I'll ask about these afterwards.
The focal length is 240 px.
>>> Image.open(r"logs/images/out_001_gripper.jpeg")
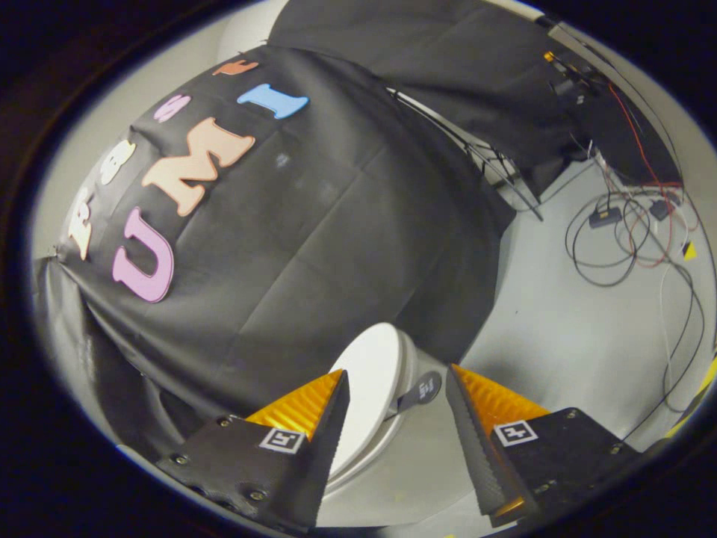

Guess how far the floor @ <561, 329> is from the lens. Roughly 37.7 cm.
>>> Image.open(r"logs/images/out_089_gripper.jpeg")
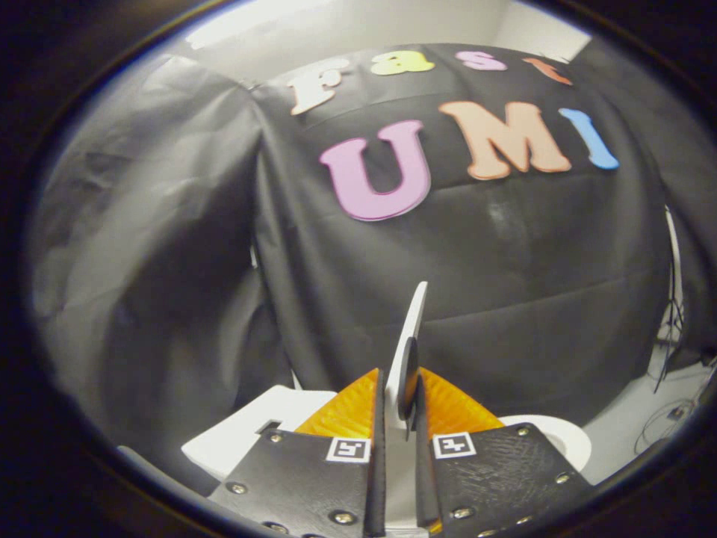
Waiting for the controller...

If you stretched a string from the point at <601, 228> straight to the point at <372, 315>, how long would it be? Roughly 74.2 cm.
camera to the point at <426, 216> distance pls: Roughly 60.1 cm.
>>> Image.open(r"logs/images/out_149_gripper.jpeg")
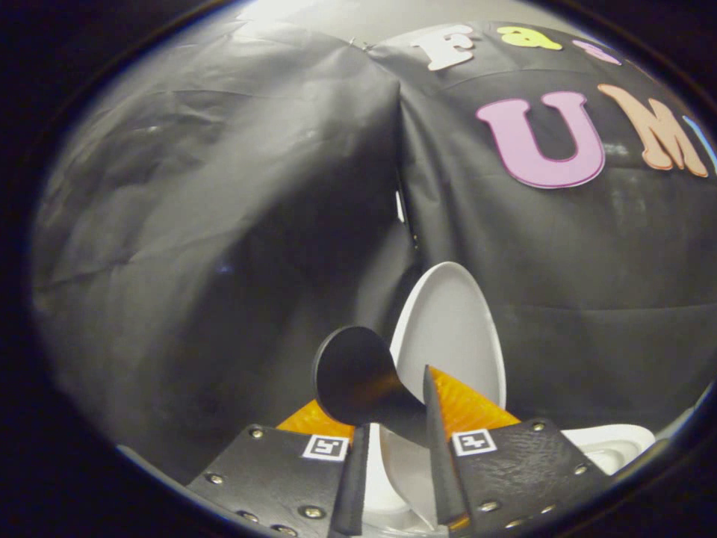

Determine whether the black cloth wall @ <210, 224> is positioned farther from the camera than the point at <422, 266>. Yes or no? No.
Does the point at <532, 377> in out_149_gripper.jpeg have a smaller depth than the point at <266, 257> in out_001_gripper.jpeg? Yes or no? Yes.
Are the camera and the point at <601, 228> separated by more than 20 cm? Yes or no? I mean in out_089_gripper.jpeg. Yes.
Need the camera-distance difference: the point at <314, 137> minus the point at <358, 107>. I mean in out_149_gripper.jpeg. Roughly -8.8 cm.
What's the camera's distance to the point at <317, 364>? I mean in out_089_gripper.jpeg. Roughly 61.0 cm.
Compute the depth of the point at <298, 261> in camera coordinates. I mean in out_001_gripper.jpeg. Roughly 69.1 cm.
